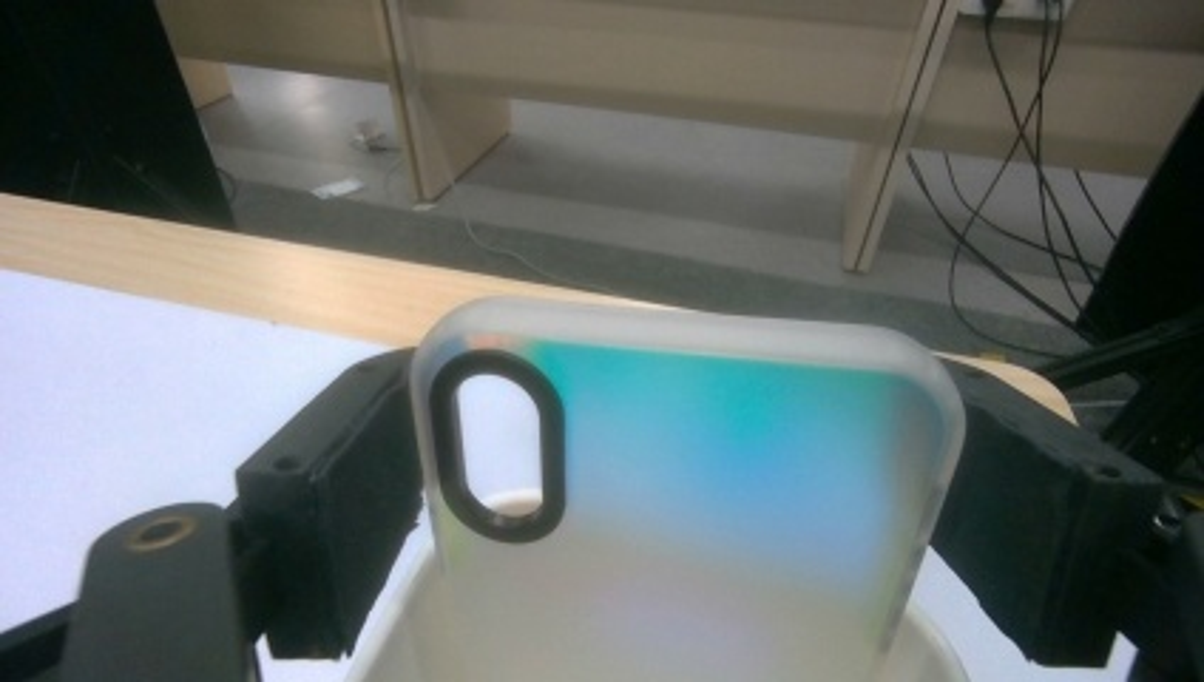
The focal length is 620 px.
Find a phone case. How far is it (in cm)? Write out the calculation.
Pixel: (751, 439)
Opposite edges: (427, 490), (944, 490)
Apparent size = 944 - 427 = 517 px
Real size ≈ 6.7 cm
Distance = focal length * real size / apparent size = 620 * 6.7 / 517 = 8.0 cm
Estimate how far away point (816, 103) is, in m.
1.361
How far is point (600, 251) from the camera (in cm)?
160.9
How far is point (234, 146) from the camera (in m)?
2.050
